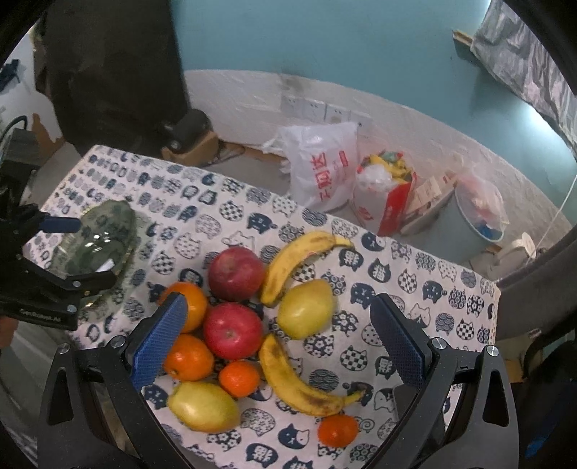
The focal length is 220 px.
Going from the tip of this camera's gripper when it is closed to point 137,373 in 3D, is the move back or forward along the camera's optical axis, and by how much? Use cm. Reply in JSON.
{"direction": "back", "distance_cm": 7.1}

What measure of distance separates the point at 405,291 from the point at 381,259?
0.064 m

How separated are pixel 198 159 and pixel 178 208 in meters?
0.676

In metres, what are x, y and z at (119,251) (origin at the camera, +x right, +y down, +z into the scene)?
(-0.303, 0.033, 0.344)

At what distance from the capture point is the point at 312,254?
30.8cm

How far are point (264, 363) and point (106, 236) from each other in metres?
0.401

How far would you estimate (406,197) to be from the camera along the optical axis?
2.014ft

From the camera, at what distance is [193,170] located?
41.4 centimetres

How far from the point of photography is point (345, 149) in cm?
69.0

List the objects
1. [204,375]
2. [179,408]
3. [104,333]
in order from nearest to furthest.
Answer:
[179,408], [204,375], [104,333]

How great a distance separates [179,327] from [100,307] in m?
0.318

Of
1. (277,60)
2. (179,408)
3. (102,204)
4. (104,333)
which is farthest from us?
(277,60)

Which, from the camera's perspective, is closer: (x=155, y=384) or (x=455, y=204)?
(x=155, y=384)

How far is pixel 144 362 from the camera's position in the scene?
0.065m

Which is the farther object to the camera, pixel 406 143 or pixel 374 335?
pixel 406 143

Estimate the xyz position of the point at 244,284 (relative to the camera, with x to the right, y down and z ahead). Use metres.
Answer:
(-0.041, 0.059, 0.256)

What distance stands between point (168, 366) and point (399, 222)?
0.779 meters

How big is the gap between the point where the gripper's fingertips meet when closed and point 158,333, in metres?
0.074

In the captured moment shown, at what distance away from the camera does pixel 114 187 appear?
0.439 metres

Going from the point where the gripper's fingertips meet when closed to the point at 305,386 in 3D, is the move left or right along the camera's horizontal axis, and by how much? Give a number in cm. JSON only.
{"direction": "right", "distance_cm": 3.1}

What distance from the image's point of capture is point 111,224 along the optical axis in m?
0.384

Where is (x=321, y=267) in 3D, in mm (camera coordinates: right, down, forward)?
(62, 50, 325)

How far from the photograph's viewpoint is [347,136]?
68.1 centimetres

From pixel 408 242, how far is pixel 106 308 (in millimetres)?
916

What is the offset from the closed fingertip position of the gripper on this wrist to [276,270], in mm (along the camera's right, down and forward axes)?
(-4, 13, 163)

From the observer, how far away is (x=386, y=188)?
1.847ft

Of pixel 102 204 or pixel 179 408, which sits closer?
pixel 179 408
